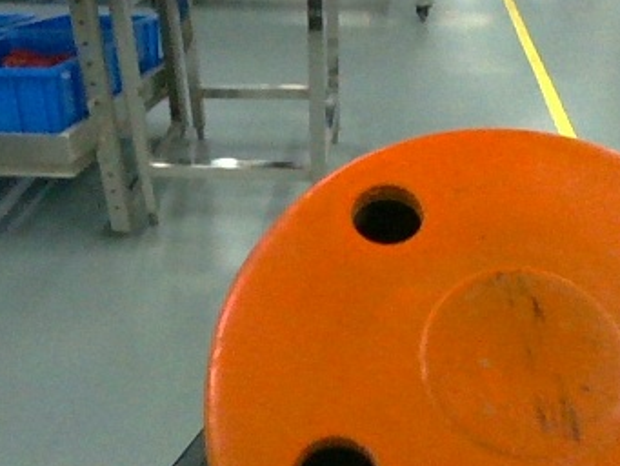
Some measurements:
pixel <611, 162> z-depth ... 89 millimeters
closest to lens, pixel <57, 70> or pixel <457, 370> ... pixel <457, 370>
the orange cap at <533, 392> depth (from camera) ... 76 millimeters
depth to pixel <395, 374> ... 80 millimeters
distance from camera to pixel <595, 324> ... 79 millimeters
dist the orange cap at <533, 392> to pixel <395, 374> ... 15 millimeters
